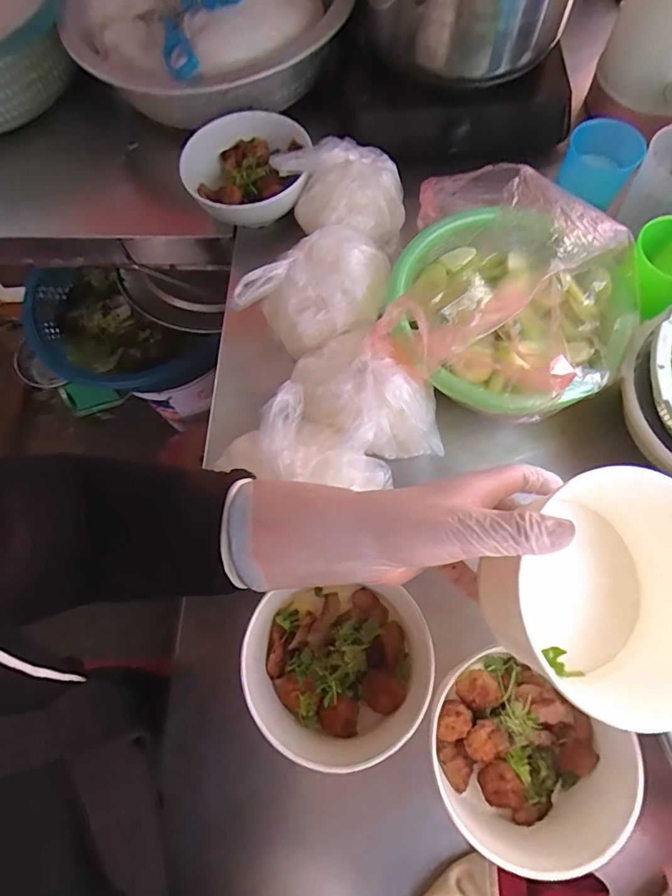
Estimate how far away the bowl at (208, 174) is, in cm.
58.4
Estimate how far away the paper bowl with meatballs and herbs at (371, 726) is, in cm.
40.1
